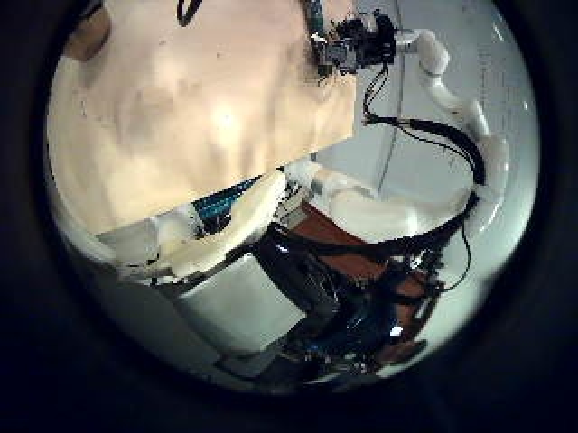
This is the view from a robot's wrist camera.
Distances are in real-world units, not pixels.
how far pixel (358, 186) from pixel (262, 136)
Approximately 30.4 centimeters

What's the z-distance of pixel (340, 201) from the camera?
Approximately 31.8 centimeters

From where this photo was taken, how far away is pixel (382, 60)?
Approximately 30.5 centimeters

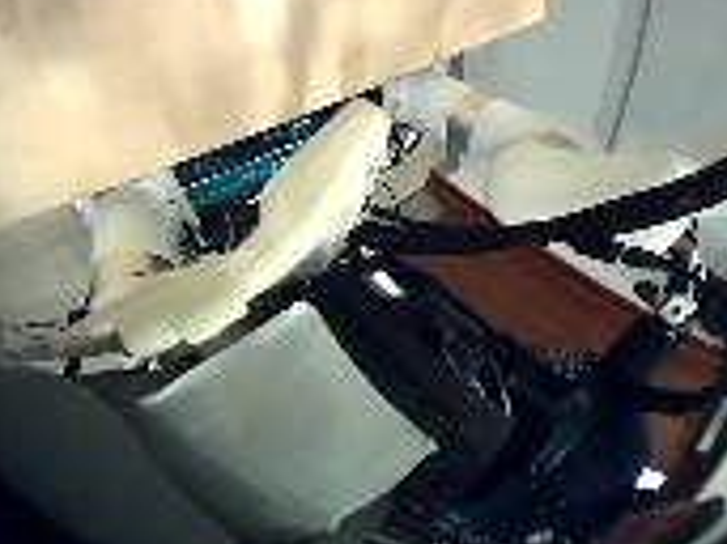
how far pixel (316, 91) from pixel (155, 146)
Approximately 19.3 centimeters

What's the z-distance of pixel (133, 223) from the camera?
Approximately 32.3 centimeters

From where this photo was taken, how far away is pixel (448, 23)?
Approximately 35.9 centimeters

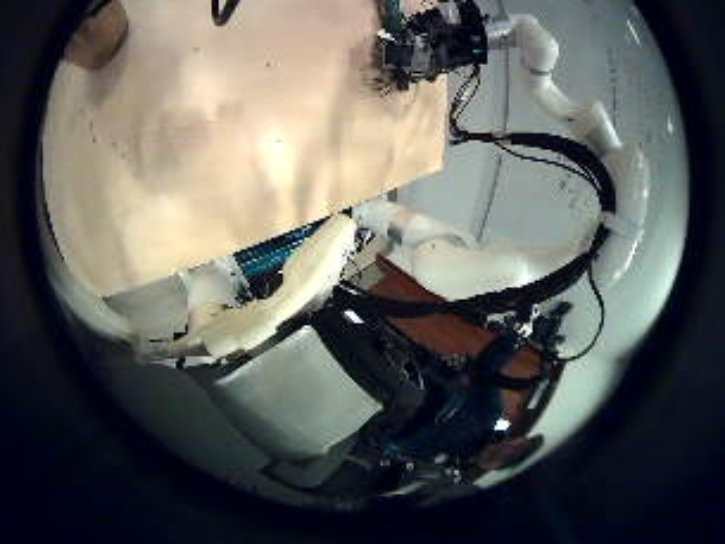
how far pixel (269, 141) from pixel (200, 169)
Approximately 12.3 centimeters

What's the z-distance of pixel (379, 41) from the camera?
Approximately 15.8 centimeters

From where this photo was taken, how far away is pixel (293, 162)?
Approximately 26.4 centimeters

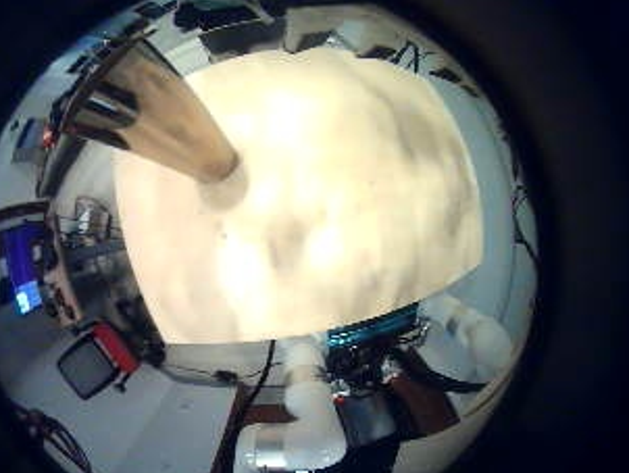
how far pixel (228, 249) from pixel (173, 280)
Approximately 16.2 centimeters

What's the z-distance of pixel (180, 334) from the camera?
Approximately 25.1 centimeters

From where this photo was taken, how far away is pixel (228, 249)?
Approximately 27.7 centimeters

